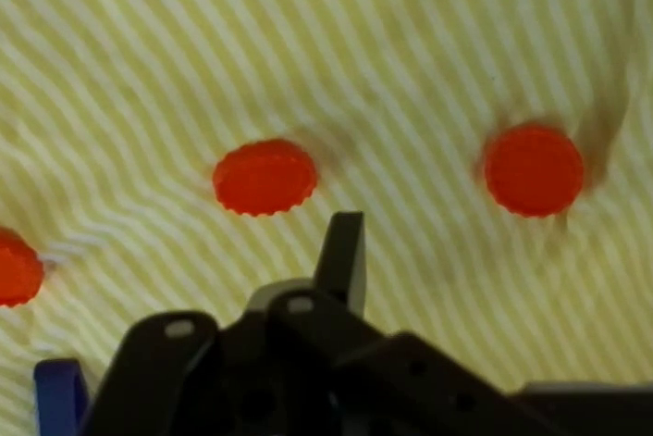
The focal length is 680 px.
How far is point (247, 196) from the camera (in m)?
0.211
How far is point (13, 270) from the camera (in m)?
0.219
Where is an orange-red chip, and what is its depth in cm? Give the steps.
Position in the image: (533, 156)
Opposite edges: (484, 171), (583, 171)
Span in the image = 583 - 484 = 99 px
True span ~ 3.1 cm
Distance from the camera = focal length * true span / span in the image = 680 * 3.1 / 99 = 21.3 cm
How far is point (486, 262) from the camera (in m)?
0.232
